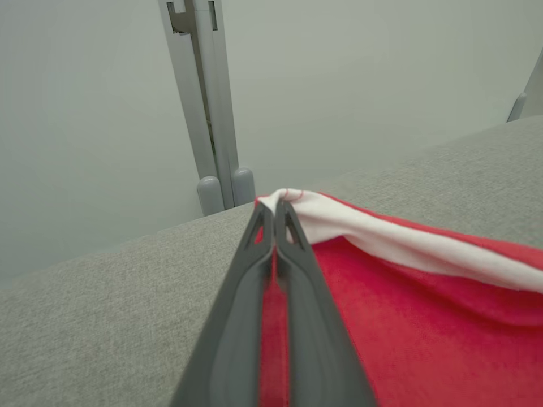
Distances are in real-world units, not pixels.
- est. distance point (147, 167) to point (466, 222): 41.3 centimeters
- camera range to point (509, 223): 19.3 centimeters
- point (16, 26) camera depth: 27.1 centimeters
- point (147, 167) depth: 42.8 centimeters
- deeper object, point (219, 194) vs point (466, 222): point (219, 194)
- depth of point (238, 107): 44.3 centimeters
